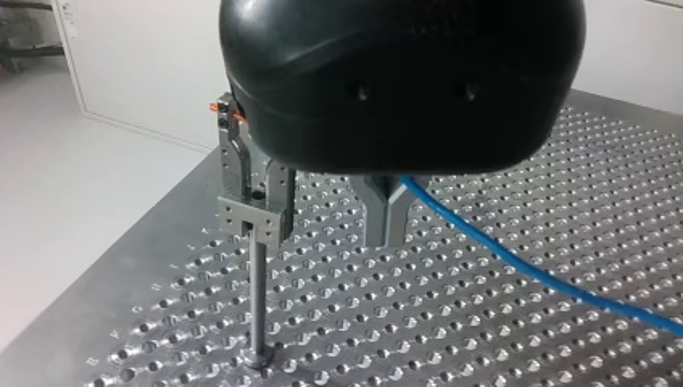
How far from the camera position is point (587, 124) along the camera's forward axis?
1.896ft

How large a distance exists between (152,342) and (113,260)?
0.076 m

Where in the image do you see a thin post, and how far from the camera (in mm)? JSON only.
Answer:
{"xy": [258, 303], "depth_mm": 260}

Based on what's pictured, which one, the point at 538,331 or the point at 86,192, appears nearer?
the point at 538,331

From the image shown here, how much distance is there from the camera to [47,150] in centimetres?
152.2

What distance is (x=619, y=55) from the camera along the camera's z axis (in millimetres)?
1009

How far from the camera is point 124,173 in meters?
1.482

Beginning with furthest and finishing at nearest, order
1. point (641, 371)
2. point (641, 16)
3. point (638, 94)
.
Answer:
point (638, 94), point (641, 16), point (641, 371)

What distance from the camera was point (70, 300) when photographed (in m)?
0.306

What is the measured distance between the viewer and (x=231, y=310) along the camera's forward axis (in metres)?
0.315

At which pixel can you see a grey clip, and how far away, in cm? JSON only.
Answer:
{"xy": [250, 216], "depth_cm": 21.2}

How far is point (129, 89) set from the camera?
5.065 feet

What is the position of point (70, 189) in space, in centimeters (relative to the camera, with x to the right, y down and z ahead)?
(-78.4, -4.2, 140.0)

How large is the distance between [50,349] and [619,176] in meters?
0.508

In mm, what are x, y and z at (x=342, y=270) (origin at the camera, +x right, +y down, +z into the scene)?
(-2, 48, 354)

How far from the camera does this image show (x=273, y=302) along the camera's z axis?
32.5 centimetres

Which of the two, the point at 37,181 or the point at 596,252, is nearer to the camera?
the point at 596,252

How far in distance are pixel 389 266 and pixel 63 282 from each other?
1.069 m

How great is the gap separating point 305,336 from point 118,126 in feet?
5.185
